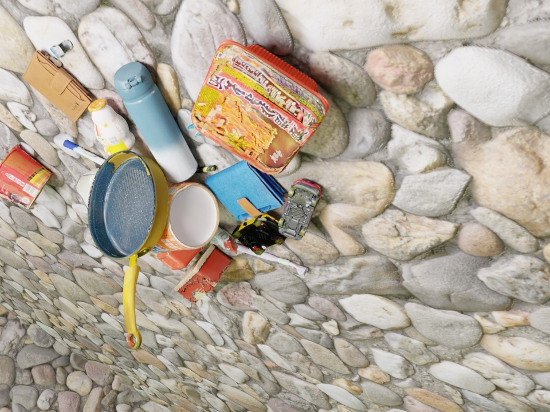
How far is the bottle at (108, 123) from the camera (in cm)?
97.2
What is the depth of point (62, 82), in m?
0.975
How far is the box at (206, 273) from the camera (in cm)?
121.5
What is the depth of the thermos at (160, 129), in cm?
89.7
